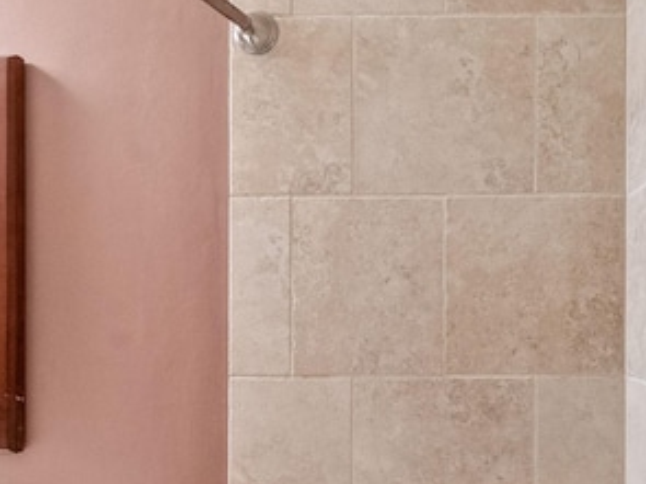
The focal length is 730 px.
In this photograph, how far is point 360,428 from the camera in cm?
116

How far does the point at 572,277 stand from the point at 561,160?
19 cm

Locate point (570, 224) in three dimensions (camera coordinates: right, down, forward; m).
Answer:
(0.40, -0.03, 1.14)

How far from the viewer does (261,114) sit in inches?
48.8

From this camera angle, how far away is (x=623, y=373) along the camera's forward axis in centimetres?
110

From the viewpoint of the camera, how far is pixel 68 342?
132 cm

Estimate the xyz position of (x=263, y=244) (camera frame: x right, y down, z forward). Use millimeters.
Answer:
(-92, 7, 1218)

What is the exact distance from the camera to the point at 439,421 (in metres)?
1.14

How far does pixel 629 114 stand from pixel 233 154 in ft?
2.10

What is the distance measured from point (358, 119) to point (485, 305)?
0.37 m

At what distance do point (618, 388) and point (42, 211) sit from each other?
1.03m

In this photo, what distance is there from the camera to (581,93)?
3.81ft

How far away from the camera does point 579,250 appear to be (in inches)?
44.7

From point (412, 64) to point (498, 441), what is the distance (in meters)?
0.62

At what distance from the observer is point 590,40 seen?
117 centimetres

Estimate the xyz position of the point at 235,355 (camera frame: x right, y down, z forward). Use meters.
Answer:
(-0.14, 0.19, 1.20)

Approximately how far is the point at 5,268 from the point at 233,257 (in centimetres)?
40

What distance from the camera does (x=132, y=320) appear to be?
1.31 meters
